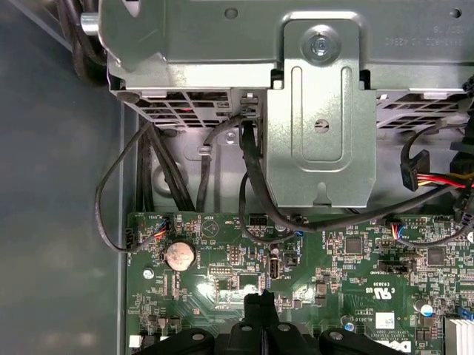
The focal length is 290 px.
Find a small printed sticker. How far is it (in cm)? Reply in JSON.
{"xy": [384, 318], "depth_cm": 20.5}
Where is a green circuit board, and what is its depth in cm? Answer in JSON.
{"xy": [351, 273], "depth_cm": 20.7}
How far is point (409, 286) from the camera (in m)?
0.205
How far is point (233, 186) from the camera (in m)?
0.225
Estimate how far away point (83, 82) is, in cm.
15.9
